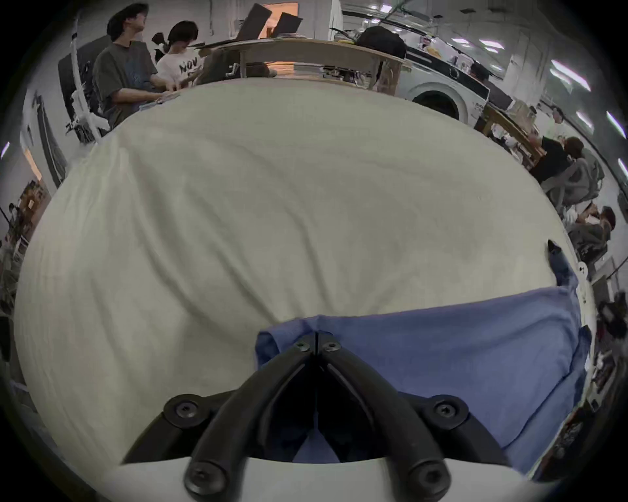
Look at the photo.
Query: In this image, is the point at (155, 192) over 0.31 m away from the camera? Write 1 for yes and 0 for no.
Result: 0
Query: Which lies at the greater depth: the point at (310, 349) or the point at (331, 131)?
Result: point at (331, 131)
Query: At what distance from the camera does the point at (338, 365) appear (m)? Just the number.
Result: 0.072
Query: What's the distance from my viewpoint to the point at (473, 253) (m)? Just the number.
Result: 0.124
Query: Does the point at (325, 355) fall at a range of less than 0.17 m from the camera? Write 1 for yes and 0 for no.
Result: 1
